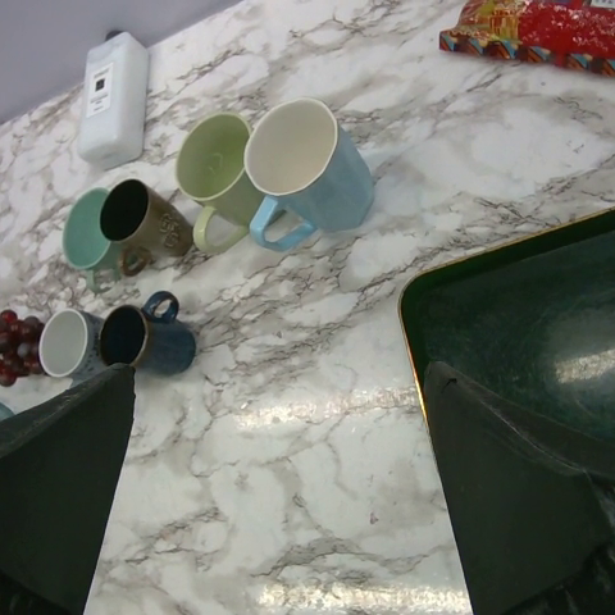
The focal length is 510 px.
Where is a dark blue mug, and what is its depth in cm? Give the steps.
Pixel: (142, 338)
Edges: (101, 358), (185, 326)
Size in the image = √((185 - 101)² + (358 - 326)²) = 90 px
Actual size ≈ 8.5 cm
Depth = focal length · actual size / size in the image = 510 · 8.5 / 90 = 48.2 cm
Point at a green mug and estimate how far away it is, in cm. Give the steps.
Pixel: (91, 253)
Edges: (74, 205), (119, 275)
Size in the image = √((119 - 74)² + (275 - 205)²) = 83 px
Actual size ≈ 9.6 cm
Depth = focal length · actual size / size in the image = 510 · 9.6 / 83 = 59.0 cm
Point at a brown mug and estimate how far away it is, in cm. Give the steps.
Pixel: (124, 218)
Edges: (106, 196), (183, 254)
Size in the image = √((183 - 106)² + (254 - 196)²) = 96 px
Actual size ≈ 9.7 cm
Depth = focal length · actual size / size in the image = 510 · 9.7 / 96 = 51.5 cm
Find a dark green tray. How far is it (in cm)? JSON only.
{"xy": [574, 319], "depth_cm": 36.8}
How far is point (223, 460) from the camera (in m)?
0.48
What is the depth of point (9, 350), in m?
0.58
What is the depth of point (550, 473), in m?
0.07
